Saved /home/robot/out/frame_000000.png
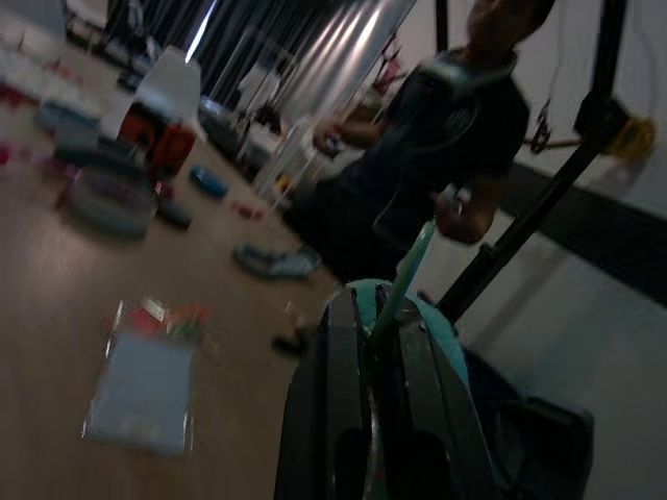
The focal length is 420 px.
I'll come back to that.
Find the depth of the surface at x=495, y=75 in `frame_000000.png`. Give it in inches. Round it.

roughly 43 in

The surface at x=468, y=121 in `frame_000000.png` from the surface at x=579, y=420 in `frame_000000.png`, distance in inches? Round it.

roughly 38 in

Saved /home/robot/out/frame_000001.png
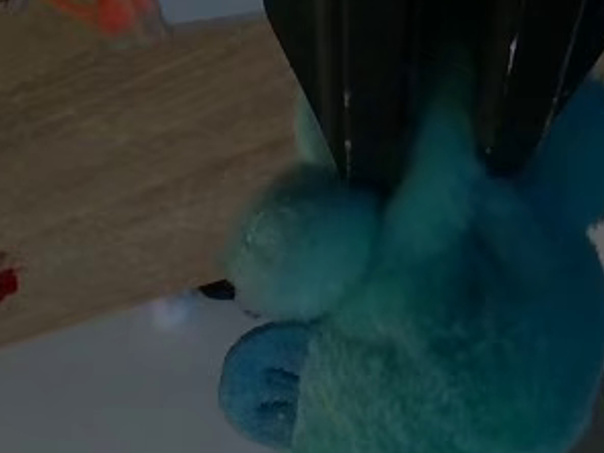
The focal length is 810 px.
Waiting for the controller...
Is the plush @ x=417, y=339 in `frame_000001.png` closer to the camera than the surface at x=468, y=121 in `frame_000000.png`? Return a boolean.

true

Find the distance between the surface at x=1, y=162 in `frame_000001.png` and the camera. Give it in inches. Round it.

roughly 17 in

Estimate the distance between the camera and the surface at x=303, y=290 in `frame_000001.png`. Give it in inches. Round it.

roughly 4 in

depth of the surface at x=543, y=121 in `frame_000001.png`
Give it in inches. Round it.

roughly 3 in

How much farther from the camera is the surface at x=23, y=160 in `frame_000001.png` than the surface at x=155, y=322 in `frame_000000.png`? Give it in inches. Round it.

5 in

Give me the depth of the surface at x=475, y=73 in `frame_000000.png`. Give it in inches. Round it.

roughly 43 in

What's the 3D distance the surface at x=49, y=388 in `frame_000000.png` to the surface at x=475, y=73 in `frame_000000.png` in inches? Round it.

roughly 46 in

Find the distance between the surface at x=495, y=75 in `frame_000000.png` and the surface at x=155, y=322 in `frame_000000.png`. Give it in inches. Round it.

roughly 43 in

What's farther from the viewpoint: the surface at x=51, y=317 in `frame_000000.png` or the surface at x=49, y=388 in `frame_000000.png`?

the surface at x=51, y=317 in `frame_000000.png`

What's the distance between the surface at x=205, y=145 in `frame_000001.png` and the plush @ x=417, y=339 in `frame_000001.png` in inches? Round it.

roughly 14 in

